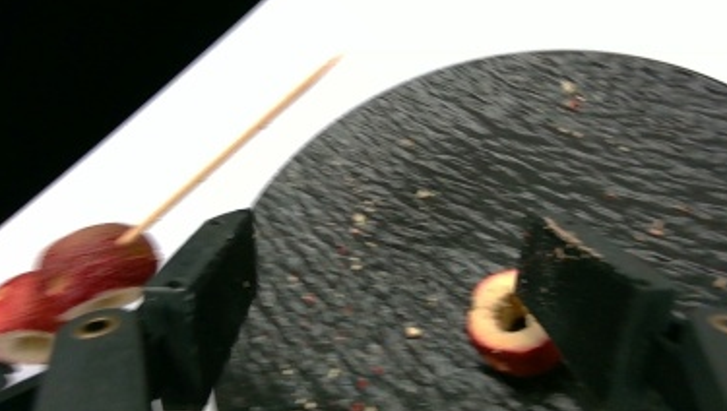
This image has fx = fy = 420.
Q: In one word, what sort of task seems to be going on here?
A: Skewering
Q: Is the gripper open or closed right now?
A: The gripper is open.
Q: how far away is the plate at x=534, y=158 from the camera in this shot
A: 17.1 centimetres.
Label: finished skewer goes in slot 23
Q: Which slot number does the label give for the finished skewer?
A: The label says it goes in slot 23.
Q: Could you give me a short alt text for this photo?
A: A robot gripper reaches over a dark, textured round surface with a red-skinned piece of food on it, while more pieces sit on a thin wooden stick to the left.
